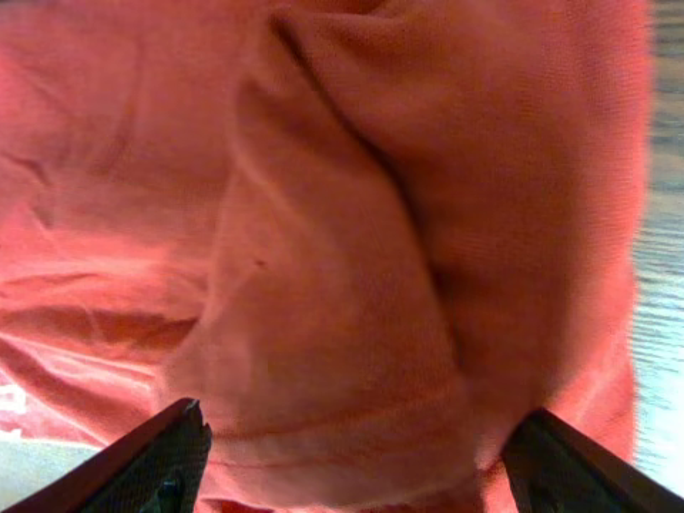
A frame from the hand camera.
the red fabric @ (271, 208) L-R distance from jaws ... 0.020 metres left
the red fabric z-depth ... 0.110 metres
